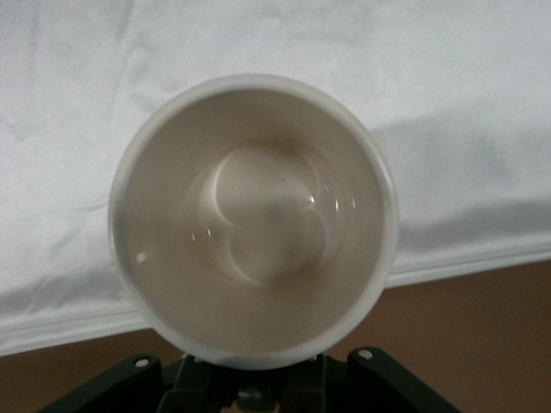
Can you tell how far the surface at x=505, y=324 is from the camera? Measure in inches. approximately 10.0 inches
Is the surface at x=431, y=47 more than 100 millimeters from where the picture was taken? yep
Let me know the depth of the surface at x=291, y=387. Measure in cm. approximately 9.3 centimeters
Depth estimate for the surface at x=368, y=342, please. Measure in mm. approximately 268 millimeters
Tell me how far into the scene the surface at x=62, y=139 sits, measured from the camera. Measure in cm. approximately 26.9 centimeters
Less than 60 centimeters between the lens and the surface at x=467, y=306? yep
